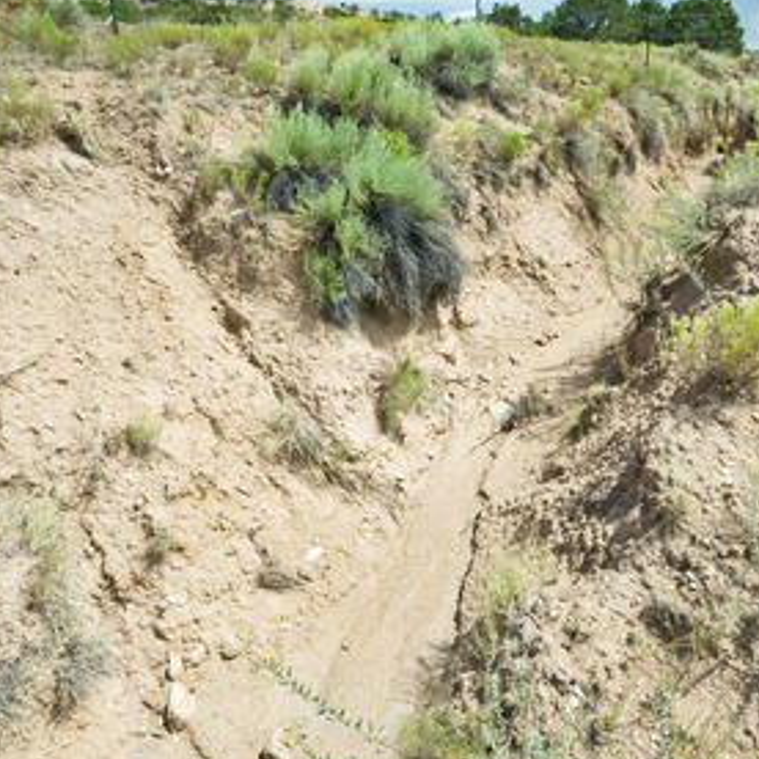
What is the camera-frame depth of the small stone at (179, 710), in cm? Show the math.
Edges: (182, 683), (174, 732)
True size parallel to the image plane ≈ 27.4 cm
Size in the image = √((182 − 174)² + (732 − 683)²) = 50 px
Focal length ≈ 600 px
Distance from the camera = focal length × true size ÷ size in the image = 600 × 27.4 ÷ 50 = 328.8 cm
